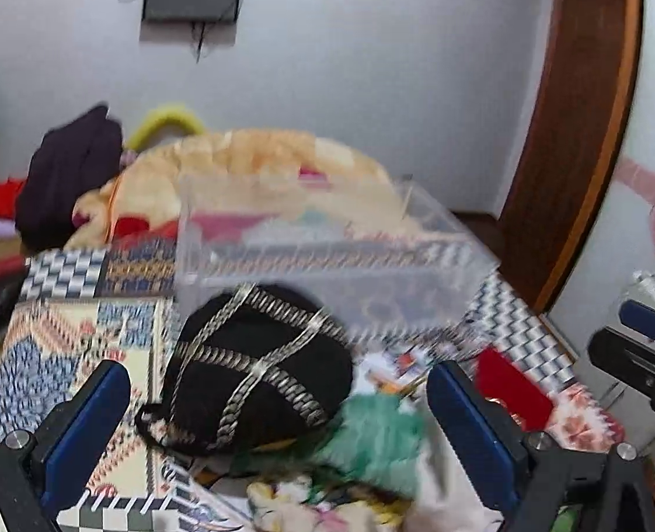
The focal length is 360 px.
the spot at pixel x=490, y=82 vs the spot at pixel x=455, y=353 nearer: The spot at pixel x=455, y=353.
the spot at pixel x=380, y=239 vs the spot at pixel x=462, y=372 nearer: The spot at pixel x=462, y=372.
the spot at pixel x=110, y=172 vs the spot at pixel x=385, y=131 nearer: The spot at pixel x=110, y=172.
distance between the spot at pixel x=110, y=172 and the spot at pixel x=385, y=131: 146 centimeters.
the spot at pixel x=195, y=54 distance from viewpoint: 128 centimeters.
